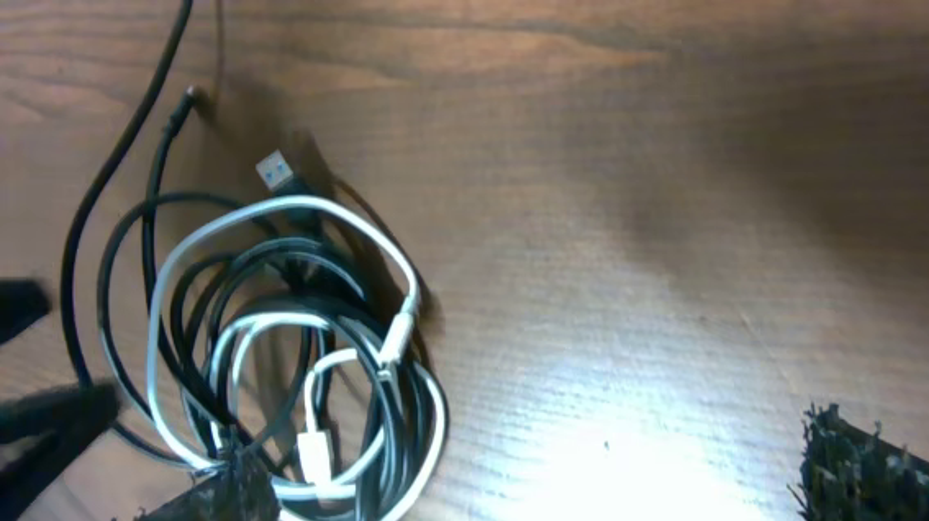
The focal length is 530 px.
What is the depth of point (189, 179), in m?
0.269
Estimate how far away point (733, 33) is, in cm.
15.9
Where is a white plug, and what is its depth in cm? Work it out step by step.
Location: (315, 441)
Endpoints: (314, 431), (314, 482)
Apparent size = 482 - 431 = 51 px
Actual size ~ 2.2 cm
Depth = focal length * actual size / apparent size = 530 * 2.2 / 51 = 22.9 cm
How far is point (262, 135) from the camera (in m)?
0.245
